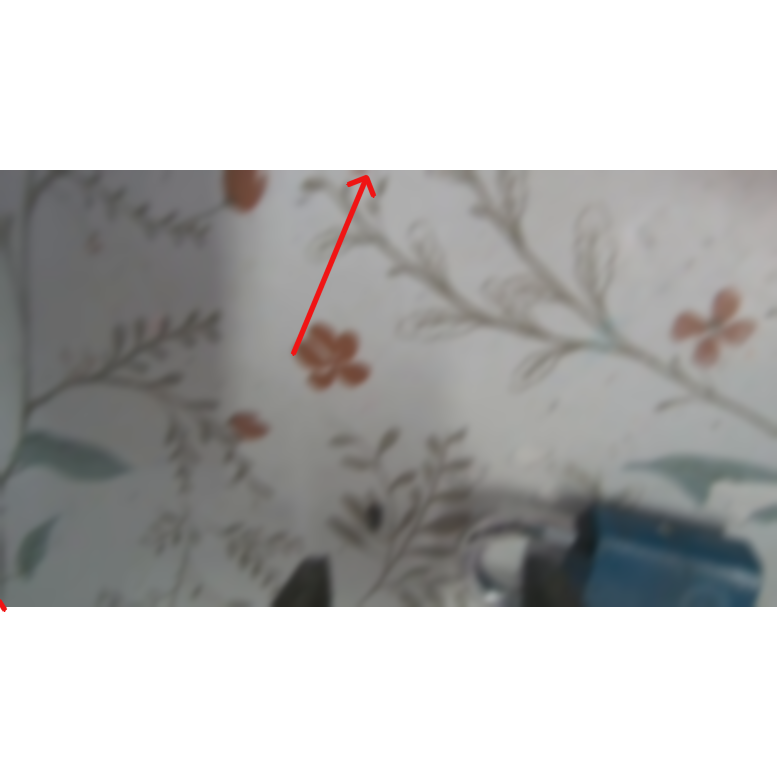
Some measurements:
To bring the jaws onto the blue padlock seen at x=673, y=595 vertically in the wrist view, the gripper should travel 0.1 cm down.
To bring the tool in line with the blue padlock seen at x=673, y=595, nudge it right.
